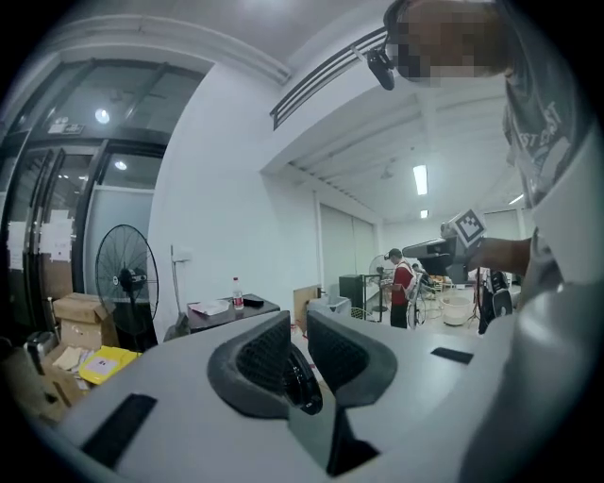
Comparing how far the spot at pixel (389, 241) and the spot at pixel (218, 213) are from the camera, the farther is the spot at pixel (389, 241).
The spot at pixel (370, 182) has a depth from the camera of 8.1 feet.
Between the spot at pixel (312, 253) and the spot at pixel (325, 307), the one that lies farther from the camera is the spot at pixel (312, 253).
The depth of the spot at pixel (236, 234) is 4.9 feet.
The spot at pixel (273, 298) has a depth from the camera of 5.7 feet.
